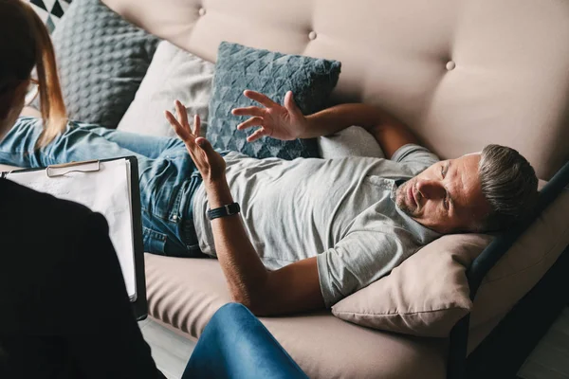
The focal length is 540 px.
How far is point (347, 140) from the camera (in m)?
1.680
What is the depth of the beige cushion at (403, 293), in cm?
113.0
